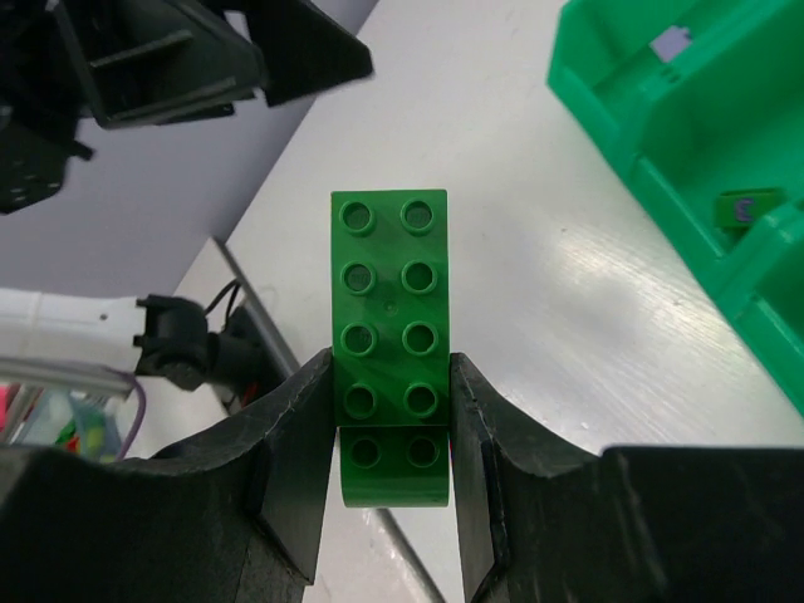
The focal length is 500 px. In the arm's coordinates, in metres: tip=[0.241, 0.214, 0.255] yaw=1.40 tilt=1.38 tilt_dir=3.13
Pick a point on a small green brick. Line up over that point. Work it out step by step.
Small green brick: pixel (392, 465)
Where the gripper would land: (636, 452)
Error right in the image ~ 0.007 m, after correcting for the viewing angle (in raw pixels, the point is left of the landing spot)
Error up in the image ~ -0.031 m
Image right, in the arm's axes = (cos(yaw), sin(yaw)) = (cos(1.40), sin(1.40)) = (0.170, 0.985)
Image up, in the arm's axes = (-sin(yaw), cos(yaw)) = (-0.985, 0.170)
Move = error right * image right + error up * image up = 0.007 * (0.170, 0.985) + (-0.031) * (-0.985, 0.170) = (0.032, 0.002) m
Goal = tip + move = (0.241, 0.214) + (0.032, 0.002) = (0.273, 0.216) m
Length of the move = sqrt(0.032**2 + 0.002**2) = 0.032 m
Lined up already (within 0.02 m)? 0.032 >= 0.02, so no
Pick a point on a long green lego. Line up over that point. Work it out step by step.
Long green lego: pixel (390, 233)
Where the gripper would land: (636, 452)
Error right in the image ~ 0.024 m, after correcting for the viewing angle (in raw pixels, the point is left of the landing spot)
Error up in the image ~ 0.021 m
Image right, in the arm's axes = (cos(yaw), sin(yaw)) = (cos(1.40), sin(1.40)) = (0.170, 0.985)
Image up, in the arm's axes = (-sin(yaw), cos(yaw)) = (-0.985, 0.170)
Move = error right * image right + error up * image up = 0.024 * (0.170, 0.985) + 0.021 * (-0.985, 0.170) = (-0.017, 0.027) m
Goal = tip + move = (0.241, 0.214) + (-0.017, 0.027) = (0.224, 0.241) m
Length of the move = sqrt((-0.017)**2 + 0.027**2) = 0.032 m
Lined up already (within 0.02 m)? 0.032 >= 0.02, so no
